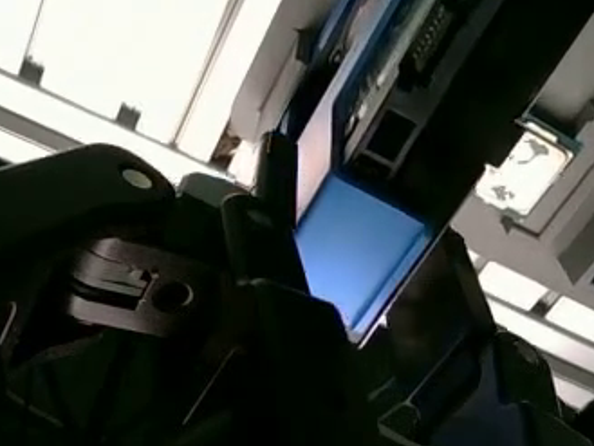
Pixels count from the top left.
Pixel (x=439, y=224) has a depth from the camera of 13.0cm.
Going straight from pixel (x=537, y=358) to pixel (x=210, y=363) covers 5.8cm.
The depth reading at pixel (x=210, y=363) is 10.3cm.
